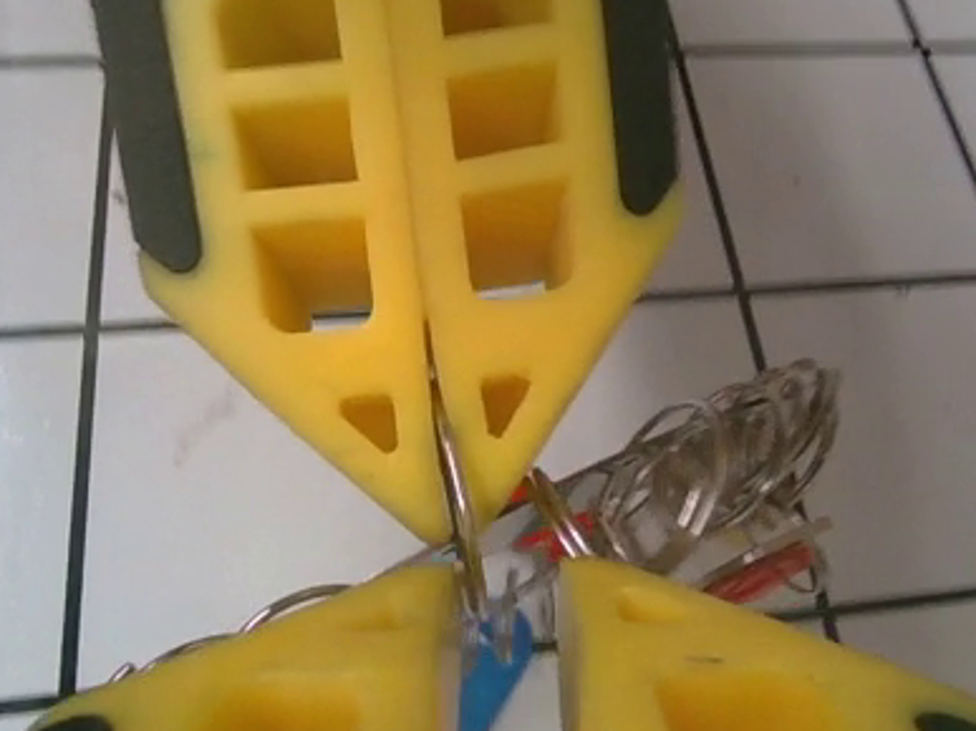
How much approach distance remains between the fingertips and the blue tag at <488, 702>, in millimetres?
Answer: 107 mm
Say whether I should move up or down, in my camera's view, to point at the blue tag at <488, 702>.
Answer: down
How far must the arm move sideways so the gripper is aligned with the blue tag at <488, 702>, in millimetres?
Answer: left by 3 mm
